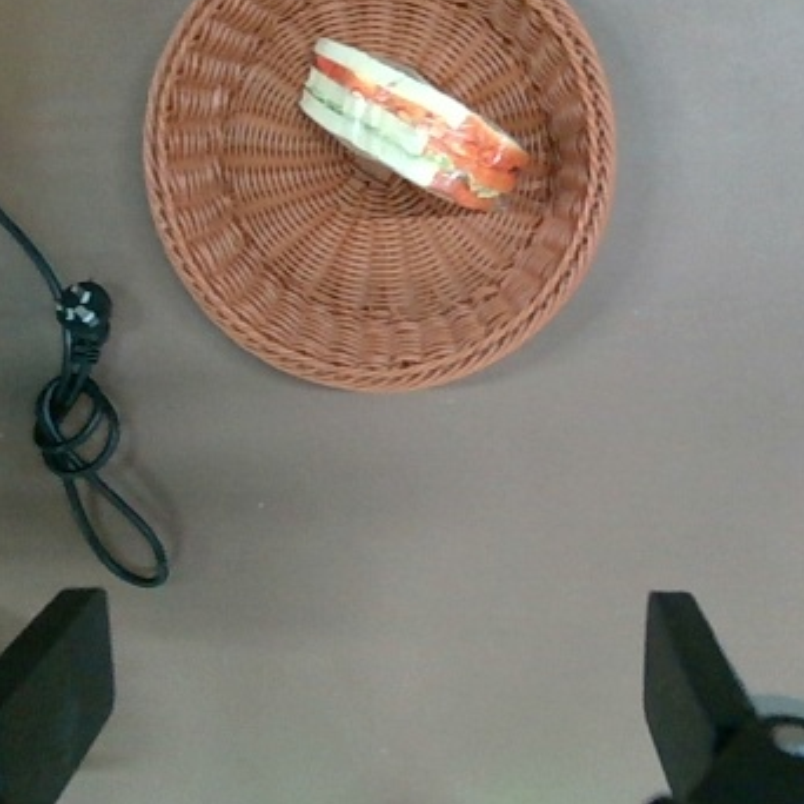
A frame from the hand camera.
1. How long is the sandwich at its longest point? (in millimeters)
approx. 145 mm
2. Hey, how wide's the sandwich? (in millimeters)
approx. 49 mm
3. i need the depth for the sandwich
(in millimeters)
approx. 493 mm
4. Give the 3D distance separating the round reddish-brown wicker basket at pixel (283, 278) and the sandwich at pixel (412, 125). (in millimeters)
approx. 173 mm
